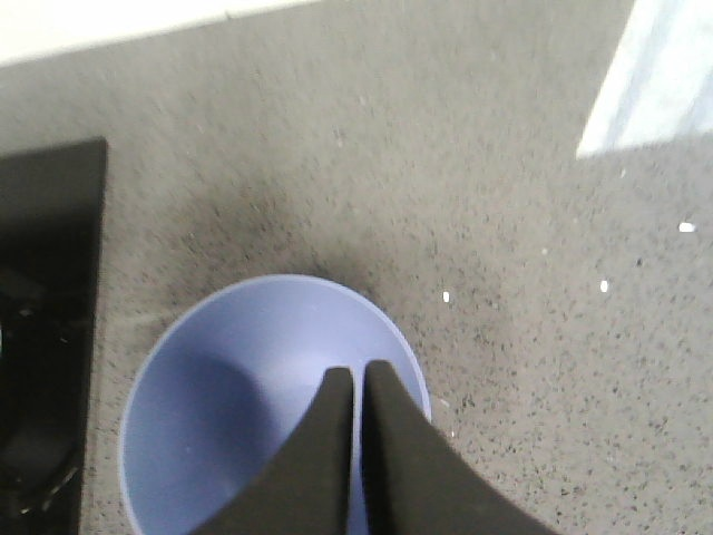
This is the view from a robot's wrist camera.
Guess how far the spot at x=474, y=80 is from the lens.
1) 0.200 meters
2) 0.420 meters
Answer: 2
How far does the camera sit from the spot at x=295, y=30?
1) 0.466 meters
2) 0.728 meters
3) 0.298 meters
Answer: 1
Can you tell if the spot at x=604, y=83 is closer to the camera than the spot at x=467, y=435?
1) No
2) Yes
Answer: 1
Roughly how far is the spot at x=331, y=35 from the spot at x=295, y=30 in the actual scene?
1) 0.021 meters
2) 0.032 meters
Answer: 2
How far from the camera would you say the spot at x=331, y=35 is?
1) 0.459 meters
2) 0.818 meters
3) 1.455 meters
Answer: 1
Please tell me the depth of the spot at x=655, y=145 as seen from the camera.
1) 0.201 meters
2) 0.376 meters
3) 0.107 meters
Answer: 2
